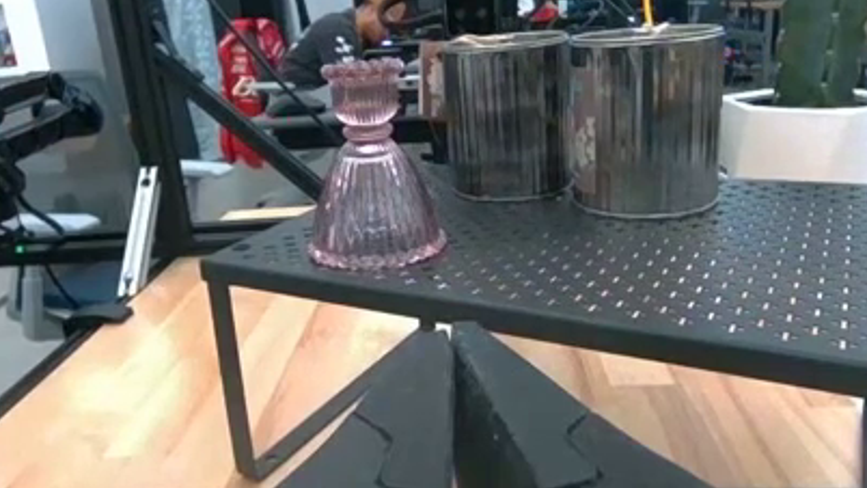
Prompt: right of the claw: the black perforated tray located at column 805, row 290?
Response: yep

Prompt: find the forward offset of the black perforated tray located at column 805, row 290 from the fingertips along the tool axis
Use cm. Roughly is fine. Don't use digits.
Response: fourteen centimetres

